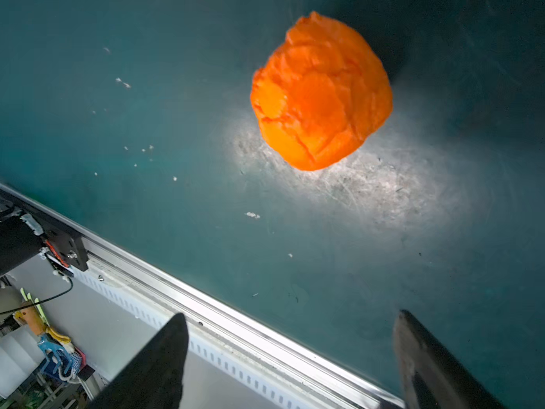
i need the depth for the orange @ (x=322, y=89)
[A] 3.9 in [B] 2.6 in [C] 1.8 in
[A]
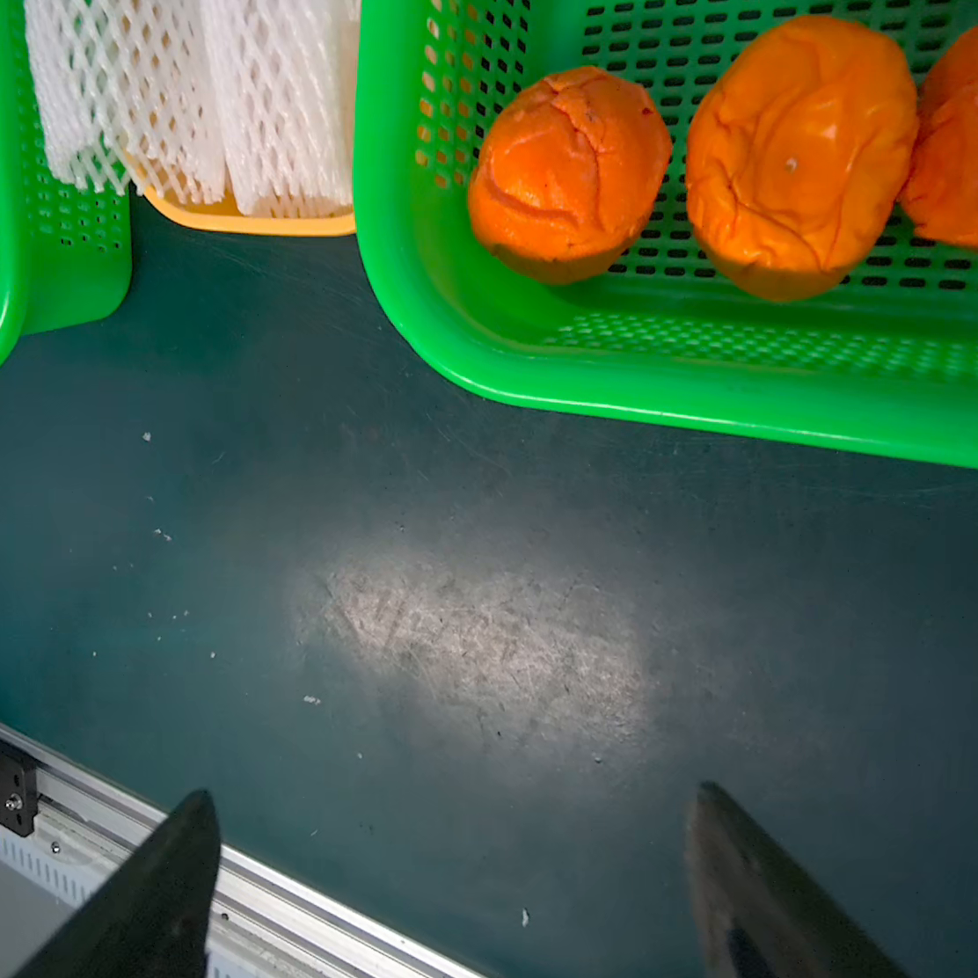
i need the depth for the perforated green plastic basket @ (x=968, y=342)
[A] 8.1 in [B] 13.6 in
[A]
